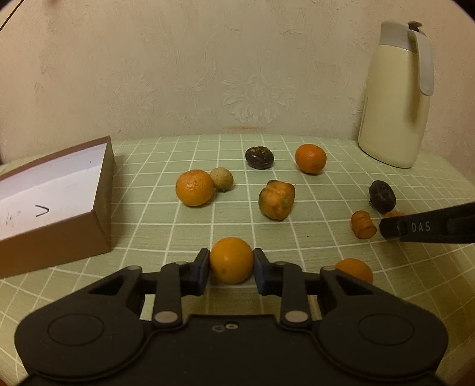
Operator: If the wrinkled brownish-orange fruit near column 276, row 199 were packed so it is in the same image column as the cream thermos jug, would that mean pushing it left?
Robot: No.
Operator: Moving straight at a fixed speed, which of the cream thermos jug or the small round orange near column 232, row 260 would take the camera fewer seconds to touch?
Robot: The small round orange.
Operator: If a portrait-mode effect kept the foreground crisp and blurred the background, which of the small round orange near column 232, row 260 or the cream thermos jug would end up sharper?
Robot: The small round orange.
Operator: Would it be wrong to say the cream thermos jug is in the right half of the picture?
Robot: No.
